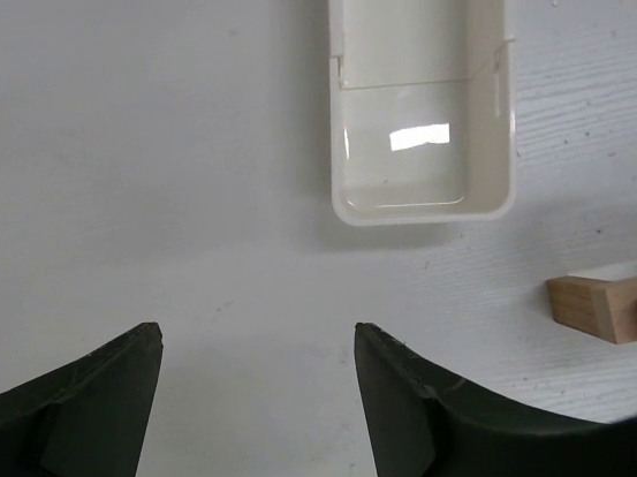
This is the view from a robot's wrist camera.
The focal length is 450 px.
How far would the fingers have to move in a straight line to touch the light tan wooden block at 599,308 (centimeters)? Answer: Estimated at 20 cm.
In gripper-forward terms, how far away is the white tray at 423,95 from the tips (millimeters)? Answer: The white tray at 423,95 is 201 mm ahead.
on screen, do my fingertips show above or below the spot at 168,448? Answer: In the camera image, the fingertips are above the spot at 168,448.
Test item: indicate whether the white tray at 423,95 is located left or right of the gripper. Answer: My answer: right.
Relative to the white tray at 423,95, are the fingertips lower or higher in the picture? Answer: In the picture, the fingertips appear lower than the white tray at 423,95.
